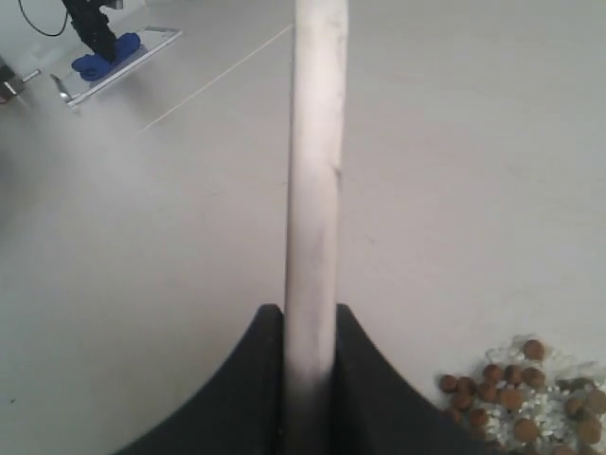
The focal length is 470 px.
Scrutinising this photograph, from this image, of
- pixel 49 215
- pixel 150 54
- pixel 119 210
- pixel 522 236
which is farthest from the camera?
pixel 150 54

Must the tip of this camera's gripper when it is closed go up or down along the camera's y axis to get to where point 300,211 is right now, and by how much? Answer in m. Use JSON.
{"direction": "up", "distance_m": 0.033}

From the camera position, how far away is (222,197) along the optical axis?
1.384 feet

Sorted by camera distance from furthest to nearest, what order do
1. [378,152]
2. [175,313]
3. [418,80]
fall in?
[418,80] → [378,152] → [175,313]

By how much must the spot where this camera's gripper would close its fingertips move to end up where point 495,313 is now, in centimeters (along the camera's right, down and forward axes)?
(8.9, 1.5, 10.0)

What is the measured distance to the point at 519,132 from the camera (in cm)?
30.8

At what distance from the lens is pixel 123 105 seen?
2.752 ft

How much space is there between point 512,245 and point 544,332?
0.174ft

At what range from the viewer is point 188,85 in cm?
74.7

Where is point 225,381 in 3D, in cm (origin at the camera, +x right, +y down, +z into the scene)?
(-1.3, 3.0, 8.1)

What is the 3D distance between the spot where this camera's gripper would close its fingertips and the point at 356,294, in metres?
0.15

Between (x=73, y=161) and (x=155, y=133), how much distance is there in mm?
171

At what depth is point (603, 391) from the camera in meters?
0.17

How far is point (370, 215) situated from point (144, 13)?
1.60 metres

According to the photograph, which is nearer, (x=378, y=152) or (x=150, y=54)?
(x=378, y=152)

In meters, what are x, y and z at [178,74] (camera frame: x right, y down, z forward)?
(-0.218, -0.240, 0.833)

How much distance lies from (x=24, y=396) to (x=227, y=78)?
0.48 m

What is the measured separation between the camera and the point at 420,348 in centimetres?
22.3

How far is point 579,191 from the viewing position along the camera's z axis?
9.87 inches

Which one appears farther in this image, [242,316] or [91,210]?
[91,210]

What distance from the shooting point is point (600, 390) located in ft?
0.57

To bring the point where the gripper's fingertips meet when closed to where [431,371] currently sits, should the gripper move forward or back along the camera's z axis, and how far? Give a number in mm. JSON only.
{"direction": "forward", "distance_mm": 93}

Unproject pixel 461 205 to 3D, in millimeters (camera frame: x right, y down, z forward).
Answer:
(96, -3, 282)

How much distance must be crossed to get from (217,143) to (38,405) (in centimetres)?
30.1

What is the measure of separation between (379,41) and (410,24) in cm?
3.9

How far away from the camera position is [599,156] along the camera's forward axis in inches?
10.32

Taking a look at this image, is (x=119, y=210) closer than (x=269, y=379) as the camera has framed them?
No
